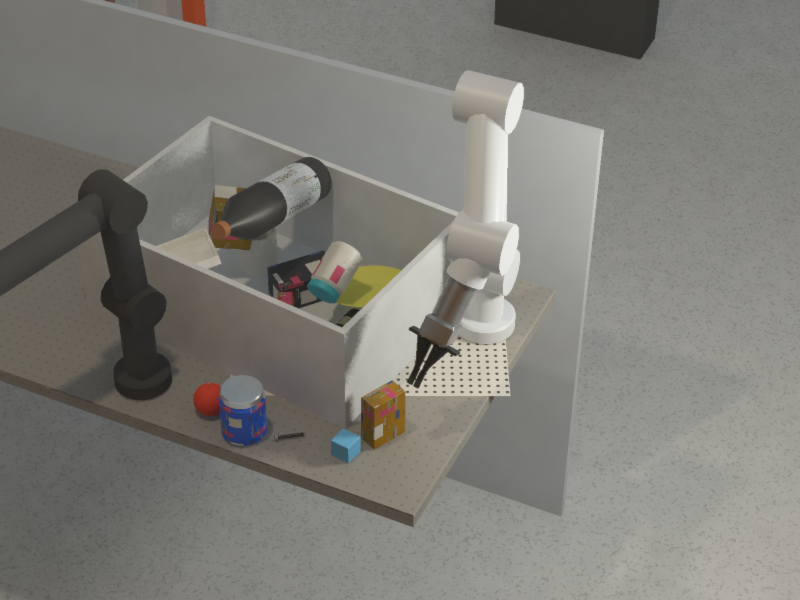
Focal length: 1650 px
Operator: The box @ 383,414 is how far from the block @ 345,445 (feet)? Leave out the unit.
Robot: 0.3
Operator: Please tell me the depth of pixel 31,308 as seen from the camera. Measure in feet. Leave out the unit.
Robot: 10.4
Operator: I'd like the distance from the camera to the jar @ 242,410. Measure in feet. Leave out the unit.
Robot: 9.2
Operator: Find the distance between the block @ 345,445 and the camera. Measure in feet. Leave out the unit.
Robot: 9.3
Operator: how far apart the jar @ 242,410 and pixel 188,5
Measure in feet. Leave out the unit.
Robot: 8.1
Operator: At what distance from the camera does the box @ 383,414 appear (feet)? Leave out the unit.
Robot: 9.3
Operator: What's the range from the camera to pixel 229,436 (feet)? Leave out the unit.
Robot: 9.4
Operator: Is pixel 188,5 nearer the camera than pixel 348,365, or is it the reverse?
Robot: pixel 348,365
